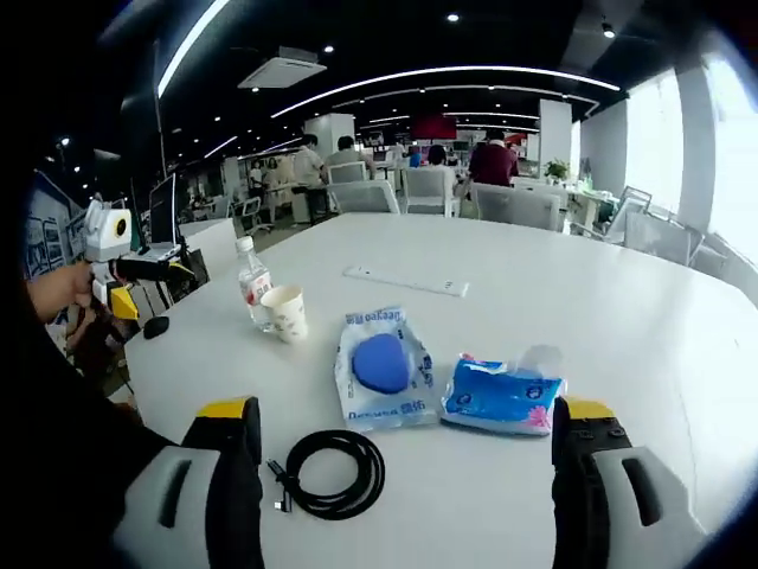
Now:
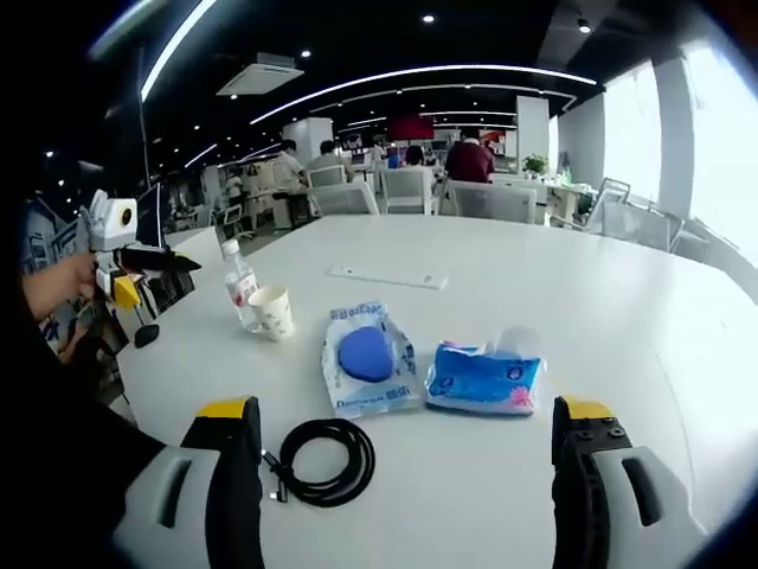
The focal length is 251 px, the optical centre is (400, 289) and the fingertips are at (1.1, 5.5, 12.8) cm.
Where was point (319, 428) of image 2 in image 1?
[327, 439]
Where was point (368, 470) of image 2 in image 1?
[378, 484]
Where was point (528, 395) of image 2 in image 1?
[546, 415]
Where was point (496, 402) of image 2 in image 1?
[514, 422]
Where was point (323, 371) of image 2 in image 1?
[336, 379]
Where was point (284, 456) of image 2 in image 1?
[291, 467]
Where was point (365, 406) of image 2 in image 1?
[378, 419]
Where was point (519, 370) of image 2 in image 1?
[539, 389]
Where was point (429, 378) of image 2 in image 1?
[446, 394]
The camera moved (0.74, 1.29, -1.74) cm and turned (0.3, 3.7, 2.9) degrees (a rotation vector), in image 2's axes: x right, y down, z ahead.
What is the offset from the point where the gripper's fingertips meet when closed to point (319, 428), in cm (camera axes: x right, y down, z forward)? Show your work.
Match in image 1: (327, 439)
Lens distortion: too large to triangulate
Depth: about 25.8 cm
Right of the camera: about -9.8 cm
Down from the camera: about 16.7 cm
From the fingertips = (right, down, depth) - fingertips = (-9.8, 16.7, 25.8) - (1.1, 5.5, 12.8) = (-10.9, 11.2, 13.0) cm
Between the fingers? no
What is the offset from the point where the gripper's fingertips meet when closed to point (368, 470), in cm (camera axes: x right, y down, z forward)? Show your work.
Match in image 1: (378, 484)
Lens distortion: too large to triangulate
Depth: about 21.3 cm
Right of the camera: about -3.3 cm
Down from the camera: about 19.0 cm
From the fingertips = (right, down, depth) - fingertips = (-3.3, 19.0, 21.3) - (1.1, 5.5, 12.8) = (-4.4, 13.5, 8.5) cm
Between the fingers? no
